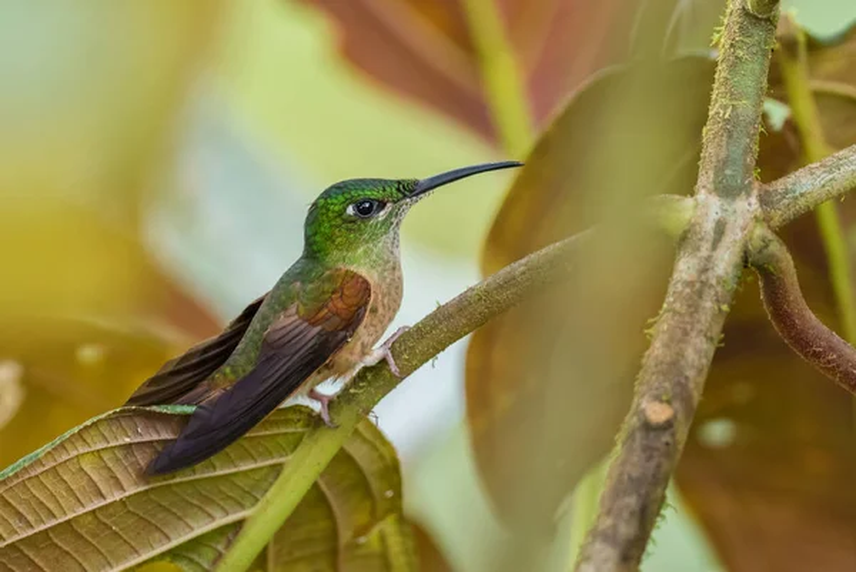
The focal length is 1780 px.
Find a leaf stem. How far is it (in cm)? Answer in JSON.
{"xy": [410, 363], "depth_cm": 34.1}
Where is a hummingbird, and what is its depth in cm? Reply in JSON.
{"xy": [300, 321], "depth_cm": 42.4}
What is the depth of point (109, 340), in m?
0.456
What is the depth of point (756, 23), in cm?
33.7
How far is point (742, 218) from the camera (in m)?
0.319
